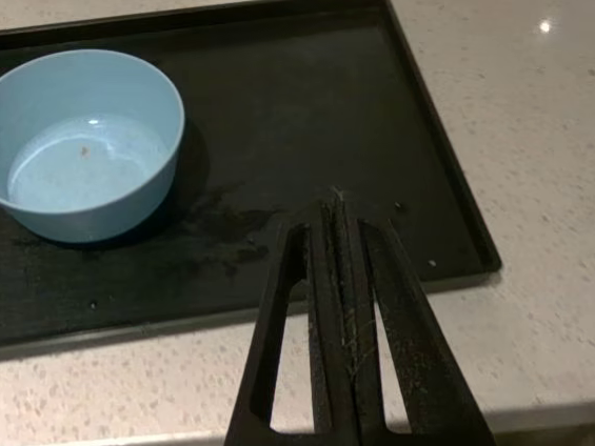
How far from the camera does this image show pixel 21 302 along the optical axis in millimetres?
370

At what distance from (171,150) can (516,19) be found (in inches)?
11.74

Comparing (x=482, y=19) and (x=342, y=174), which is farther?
(x=482, y=19)

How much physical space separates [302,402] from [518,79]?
0.290 metres

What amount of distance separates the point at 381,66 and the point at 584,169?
0.501 ft

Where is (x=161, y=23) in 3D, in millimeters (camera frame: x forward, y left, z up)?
(497, 99, 145)

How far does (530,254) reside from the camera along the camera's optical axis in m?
0.402

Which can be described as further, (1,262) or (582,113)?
(582,113)

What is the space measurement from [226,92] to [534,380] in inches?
10.56

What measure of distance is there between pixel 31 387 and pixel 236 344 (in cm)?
10.8

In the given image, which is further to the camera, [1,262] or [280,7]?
[280,7]

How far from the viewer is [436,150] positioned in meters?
0.439

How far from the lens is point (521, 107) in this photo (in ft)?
1.545

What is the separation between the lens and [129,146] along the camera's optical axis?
435 millimetres

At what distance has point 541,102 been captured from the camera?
47.5 centimetres

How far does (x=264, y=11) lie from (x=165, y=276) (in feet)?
0.757

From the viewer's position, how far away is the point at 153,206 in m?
0.399

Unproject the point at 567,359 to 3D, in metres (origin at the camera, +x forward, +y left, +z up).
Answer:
(0.363, -0.143, -0.073)

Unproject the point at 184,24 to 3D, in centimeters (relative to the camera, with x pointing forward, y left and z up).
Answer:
(50.2, 8.3, 14.5)

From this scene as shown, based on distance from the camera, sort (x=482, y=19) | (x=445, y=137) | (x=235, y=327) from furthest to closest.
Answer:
(x=482, y=19), (x=445, y=137), (x=235, y=327)

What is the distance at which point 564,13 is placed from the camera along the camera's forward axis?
1.747ft

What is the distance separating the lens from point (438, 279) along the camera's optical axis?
0.381 meters

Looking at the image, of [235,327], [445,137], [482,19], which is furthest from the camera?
[482,19]
